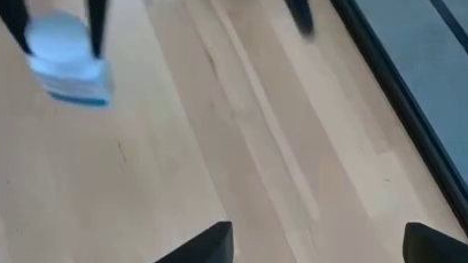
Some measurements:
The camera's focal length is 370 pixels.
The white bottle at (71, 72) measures 4.4 centimetres across.
